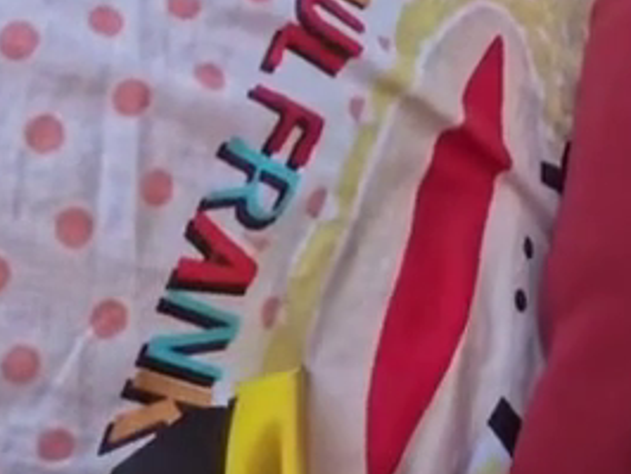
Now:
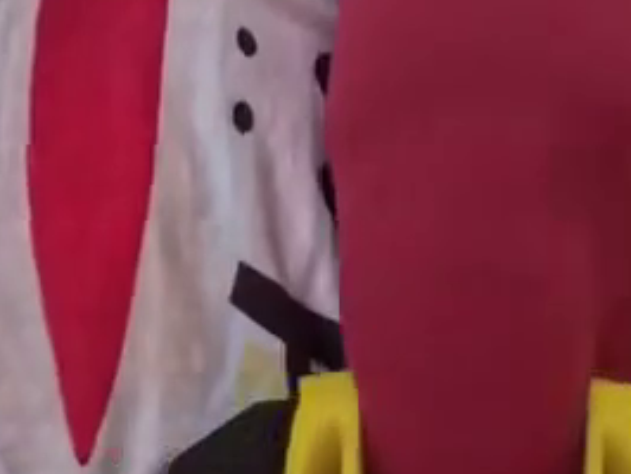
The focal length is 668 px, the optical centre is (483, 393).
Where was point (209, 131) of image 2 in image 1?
[500, 305]
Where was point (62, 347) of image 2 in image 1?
[376, 425]
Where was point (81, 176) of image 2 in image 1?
[421, 318]
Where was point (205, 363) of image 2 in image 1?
[459, 461]
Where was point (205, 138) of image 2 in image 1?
[497, 309]
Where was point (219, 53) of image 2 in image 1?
[513, 252]
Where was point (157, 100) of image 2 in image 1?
[472, 278]
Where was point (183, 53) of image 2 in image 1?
[493, 247]
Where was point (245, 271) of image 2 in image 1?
[502, 405]
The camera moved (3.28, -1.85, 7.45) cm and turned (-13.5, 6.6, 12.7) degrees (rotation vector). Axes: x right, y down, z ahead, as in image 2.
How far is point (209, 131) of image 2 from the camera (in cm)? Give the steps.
Match in image 1: (500, 305)
Lens distortion: too large to triangulate
Estimated depth ≈ 14.8 cm
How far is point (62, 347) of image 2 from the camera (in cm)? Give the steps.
Match in image 1: (376, 425)
Lens distortion: too large to triangulate
Estimated depth ≈ 12.6 cm
